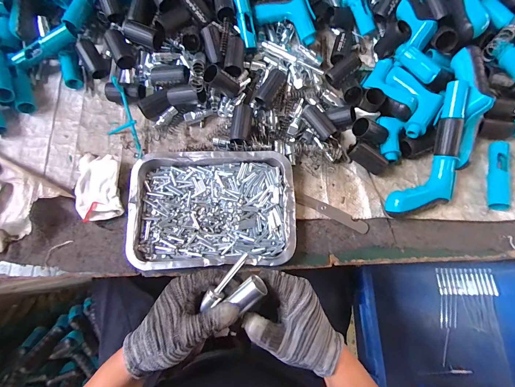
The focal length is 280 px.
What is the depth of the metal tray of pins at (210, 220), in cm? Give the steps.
Endpoints: (127, 214), (296, 214)
Real size ≈ 27.1 cm
Apparent size = 296 - 127 = 169 px
Depth = focal length * real size / apparent size = 280 * 27.1 / 169 = 44.9 cm
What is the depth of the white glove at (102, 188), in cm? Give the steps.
Endpoints: (88, 153), (88, 222)
Real size ≈ 11.3 cm
Apparent size = 222 - 153 = 69 px
Depth = focal length * real size / apparent size = 280 * 11.3 / 69 = 45.9 cm
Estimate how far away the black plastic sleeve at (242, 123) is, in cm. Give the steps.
Endpoints: (244, 103), (238, 143)
Real size ≈ 6.9 cm
Apparent size = sqrt((244 - 238)^2 + (143 - 103)^2) = 40 px
Depth = focal length * real size / apparent size = 280 * 6.9 / 40 = 48.3 cm
